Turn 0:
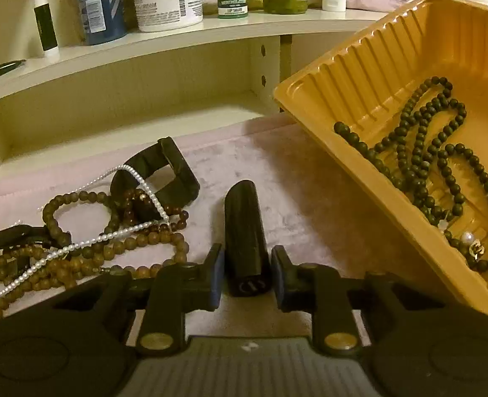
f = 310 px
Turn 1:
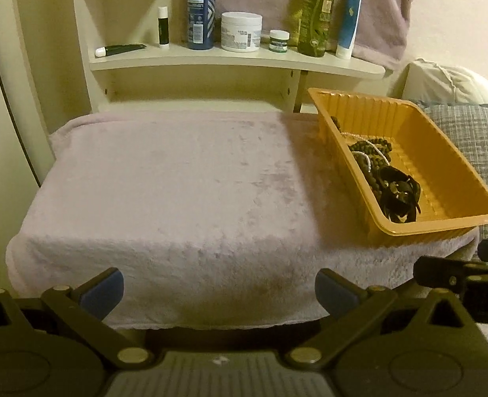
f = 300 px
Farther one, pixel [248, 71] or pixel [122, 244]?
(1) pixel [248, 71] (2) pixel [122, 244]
(1)
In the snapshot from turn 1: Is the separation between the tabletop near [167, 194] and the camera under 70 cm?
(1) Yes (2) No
(1)
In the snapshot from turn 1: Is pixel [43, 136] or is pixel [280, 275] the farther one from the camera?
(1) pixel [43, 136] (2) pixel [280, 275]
(1)
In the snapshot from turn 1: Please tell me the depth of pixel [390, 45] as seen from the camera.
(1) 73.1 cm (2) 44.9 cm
(2)
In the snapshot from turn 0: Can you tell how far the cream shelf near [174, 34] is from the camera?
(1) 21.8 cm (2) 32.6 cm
(1)
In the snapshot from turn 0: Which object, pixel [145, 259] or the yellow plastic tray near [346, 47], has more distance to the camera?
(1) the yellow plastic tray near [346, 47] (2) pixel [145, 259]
(1)
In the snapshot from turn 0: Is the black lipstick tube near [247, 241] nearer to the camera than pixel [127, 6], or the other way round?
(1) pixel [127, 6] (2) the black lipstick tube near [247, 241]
(2)
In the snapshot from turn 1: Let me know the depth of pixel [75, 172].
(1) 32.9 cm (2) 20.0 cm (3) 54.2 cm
(1)
